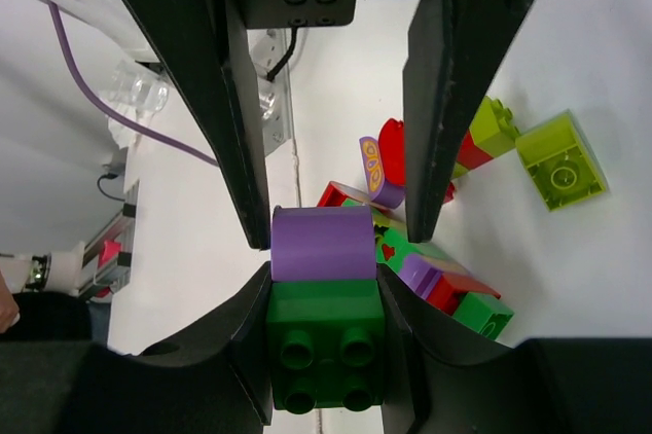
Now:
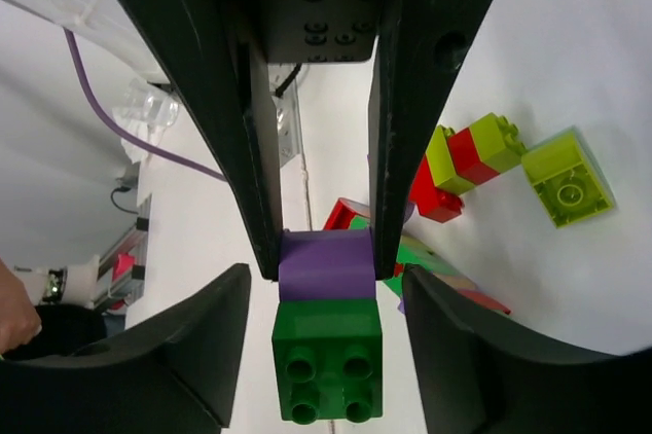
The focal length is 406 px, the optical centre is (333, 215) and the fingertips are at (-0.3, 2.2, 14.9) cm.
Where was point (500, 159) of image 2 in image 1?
[494, 143]
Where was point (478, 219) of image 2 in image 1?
[470, 204]
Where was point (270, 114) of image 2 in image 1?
[252, 78]
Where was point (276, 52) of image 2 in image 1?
[254, 16]
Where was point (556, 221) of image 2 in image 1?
[549, 205]
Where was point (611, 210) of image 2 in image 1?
[604, 193]
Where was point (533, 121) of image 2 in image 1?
[527, 106]
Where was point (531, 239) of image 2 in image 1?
[523, 222]
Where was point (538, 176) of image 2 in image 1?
[532, 158]
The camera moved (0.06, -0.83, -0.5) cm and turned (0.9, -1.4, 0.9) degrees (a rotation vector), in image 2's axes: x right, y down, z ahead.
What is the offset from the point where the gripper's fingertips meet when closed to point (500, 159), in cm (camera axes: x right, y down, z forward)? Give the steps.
Same point in image 1: (494, 143)
Lens distortion: small
Corrected for the turn = (494, 143) rotated by (-0.9, 1.4, -0.9) degrees = (504, 146)
Shift in y = 146 - 159 = -13 px
Pixels from centre = 146 - 215 = -69 px
Depth = (focal length · move down - pixels from centre · move ahead) / shift = (406 · (-0.83) - (-69) · (-0.5)) / (-13) = (-336.98 - 34.5) / (-13) = -371.48 / (-13) = 28.6 cm
Right of the camera = (x - centre x) · depth / focal length = (500 - 333) · 28.6 / 406 = 11.8 cm
Down from the camera = (y - centre y) · depth / focal length = (159 - 215) · 28.6 / 406 = -3.9 cm
Offset = (right, down, depth) - fingertips = (11.8, -3.9, 28.6) - (-0.3, 2.2, 14.9) = (12.1, -6.1, 13.7) cm
Between the fingers? no
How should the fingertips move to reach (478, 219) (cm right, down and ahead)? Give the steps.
Same point in image 1: (470, 204)
Lens distortion: small
Corrected for the turn = (470, 204) rotated by (-0.9, 1.4, -0.9) degrees = (481, 208)
Shift in y = 208 - 219 = -11 px
Pixels from centre = 208 - 215 = -7 px
Depth = (focal length · move down - pixels from centre · move ahead) / shift = (406 · (-0.83) - (-7) · (-0.5)) / (-11) = (-336.98 - 3.5) / (-11) = -340.48 / (-11) = 31.0 cm
Right of the camera = (x - centre x) · depth / focal length = (478 - 333) · 31.0 / 406 = 11.1 cm
Down from the camera = (y - centre y) · depth / focal length = (219 - 215) · 31.0 / 406 = 0.3 cm
Offset = (right, down, depth) - fingertips = (11.1, 0.3, 31.0) - (-0.3, 2.2, 14.9) = (11.4, -1.9, 16.1) cm
Between the fingers? no
